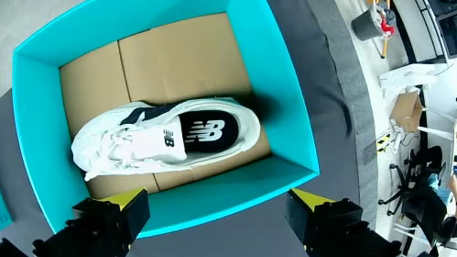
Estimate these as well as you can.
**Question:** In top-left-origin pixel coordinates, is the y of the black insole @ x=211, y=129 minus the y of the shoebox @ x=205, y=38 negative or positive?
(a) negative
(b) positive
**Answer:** (b)

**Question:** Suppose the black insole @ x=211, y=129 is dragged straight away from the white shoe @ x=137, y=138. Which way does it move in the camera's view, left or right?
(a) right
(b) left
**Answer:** (a)

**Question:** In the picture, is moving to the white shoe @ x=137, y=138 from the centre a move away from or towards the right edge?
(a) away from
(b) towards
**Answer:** (a)

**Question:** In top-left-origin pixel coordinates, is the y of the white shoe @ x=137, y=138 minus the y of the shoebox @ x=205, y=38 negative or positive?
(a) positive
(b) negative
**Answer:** (a)

